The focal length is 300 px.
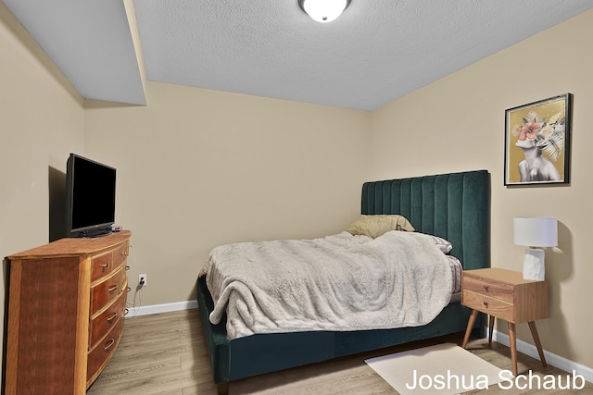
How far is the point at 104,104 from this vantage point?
2.98 metres

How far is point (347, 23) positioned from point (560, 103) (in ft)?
5.16

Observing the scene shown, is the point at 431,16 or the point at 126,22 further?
the point at 431,16

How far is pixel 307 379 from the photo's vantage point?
78.0 inches

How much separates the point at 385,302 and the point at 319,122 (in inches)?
96.9

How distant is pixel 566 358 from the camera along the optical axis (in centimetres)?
208

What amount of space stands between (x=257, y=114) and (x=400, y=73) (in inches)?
64.6

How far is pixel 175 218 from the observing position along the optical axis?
3.25m

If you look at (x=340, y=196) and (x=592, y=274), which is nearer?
(x=592, y=274)

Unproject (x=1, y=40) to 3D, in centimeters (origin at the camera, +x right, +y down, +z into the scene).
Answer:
(-143, -76, 147)

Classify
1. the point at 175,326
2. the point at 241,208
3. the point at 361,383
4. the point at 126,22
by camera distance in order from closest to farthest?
the point at 126,22
the point at 361,383
the point at 175,326
the point at 241,208

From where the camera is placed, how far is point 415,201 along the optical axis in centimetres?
316

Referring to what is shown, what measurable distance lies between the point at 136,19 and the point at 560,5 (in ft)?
9.13

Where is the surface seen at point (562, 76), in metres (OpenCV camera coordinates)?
(1.85, -0.84, 2.10)

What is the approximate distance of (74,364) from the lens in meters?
1.58

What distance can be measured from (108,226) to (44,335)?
124 cm

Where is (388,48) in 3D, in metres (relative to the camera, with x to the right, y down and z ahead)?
(0.75, -1.22, 2.46)

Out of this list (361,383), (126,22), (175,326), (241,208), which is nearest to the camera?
(126,22)

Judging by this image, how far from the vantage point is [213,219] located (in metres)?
3.41

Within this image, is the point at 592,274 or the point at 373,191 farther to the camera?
the point at 373,191

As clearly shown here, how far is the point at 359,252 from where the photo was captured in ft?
8.33

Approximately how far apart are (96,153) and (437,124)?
3421 mm

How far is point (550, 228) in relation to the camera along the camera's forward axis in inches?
77.8
